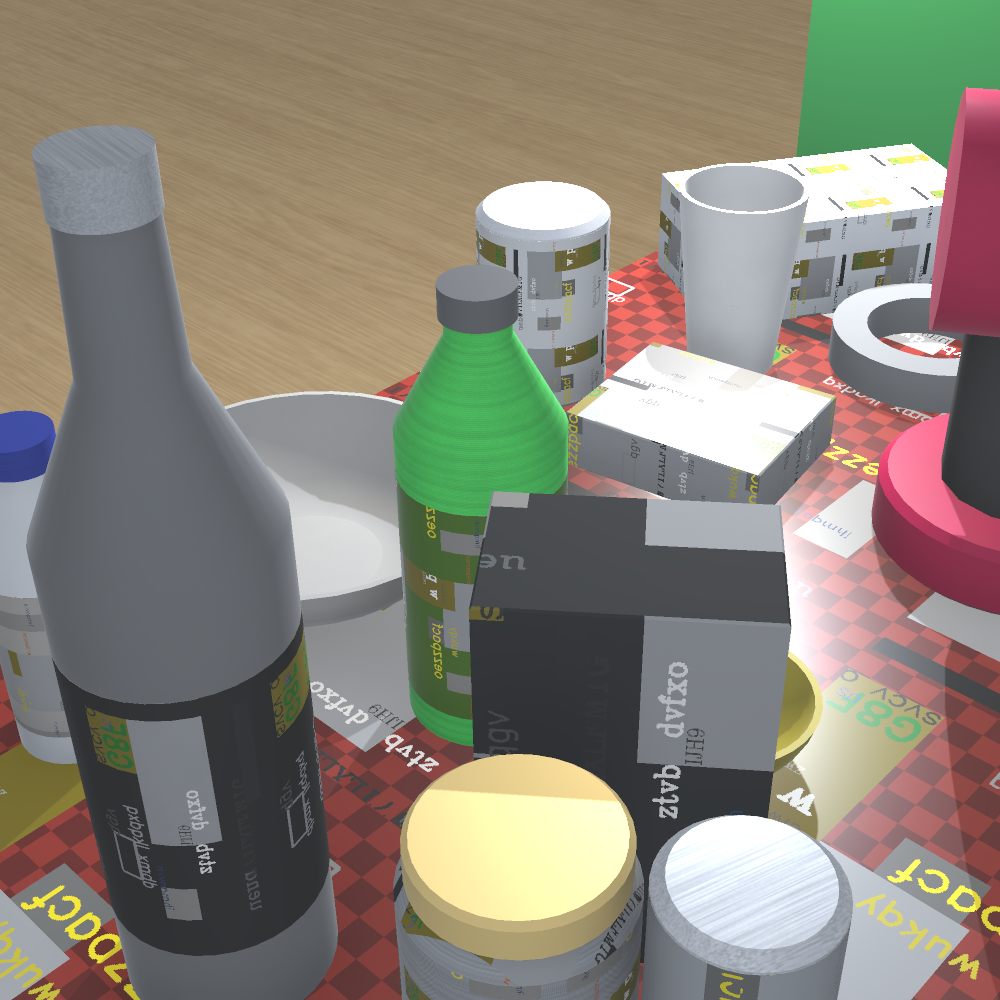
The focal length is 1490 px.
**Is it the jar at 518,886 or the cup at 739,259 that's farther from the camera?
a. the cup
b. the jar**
a

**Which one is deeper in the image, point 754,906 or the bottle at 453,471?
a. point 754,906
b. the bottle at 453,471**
b

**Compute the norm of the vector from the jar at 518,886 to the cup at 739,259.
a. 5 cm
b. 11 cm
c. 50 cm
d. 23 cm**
c

